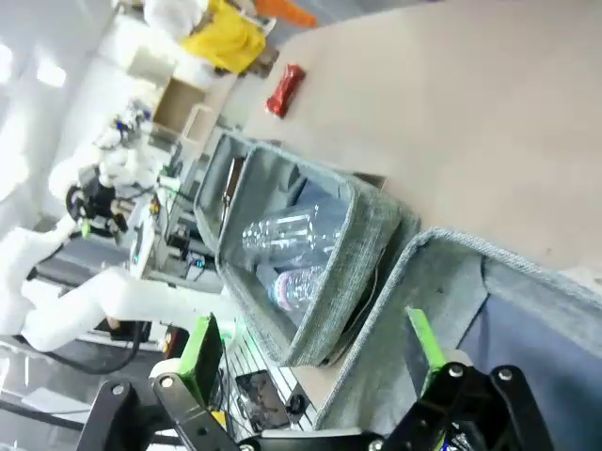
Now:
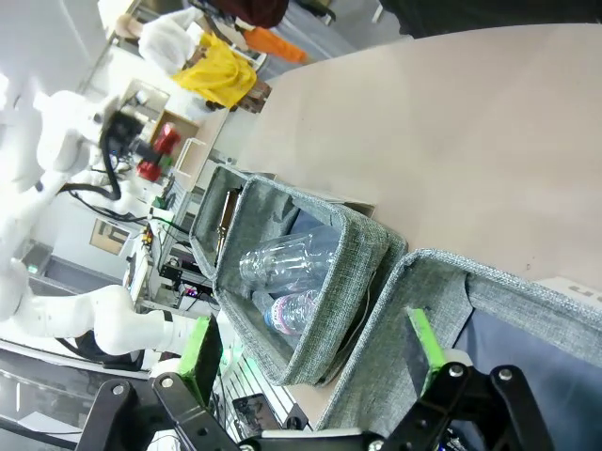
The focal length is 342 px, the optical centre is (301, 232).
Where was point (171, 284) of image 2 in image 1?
[179, 253]
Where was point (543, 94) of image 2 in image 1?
[567, 67]
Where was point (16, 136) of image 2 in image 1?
[20, 109]
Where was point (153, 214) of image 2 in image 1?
[160, 183]
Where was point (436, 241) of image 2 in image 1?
[452, 217]
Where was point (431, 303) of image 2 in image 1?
[443, 286]
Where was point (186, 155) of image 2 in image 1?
[194, 122]
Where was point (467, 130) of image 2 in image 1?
[485, 100]
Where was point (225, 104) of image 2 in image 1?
[233, 70]
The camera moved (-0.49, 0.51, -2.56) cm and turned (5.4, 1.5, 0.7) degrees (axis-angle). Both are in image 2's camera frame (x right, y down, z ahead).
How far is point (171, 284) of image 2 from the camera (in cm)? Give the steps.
Same point in image 1: (179, 253)
Lens distortion: too large to triangulate
Depth by eye ≈ 238.9 cm
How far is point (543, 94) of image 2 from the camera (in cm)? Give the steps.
Same point in image 1: (567, 67)
Lens distortion: too large to triangulate
Depth by eye ≈ 28.6 cm
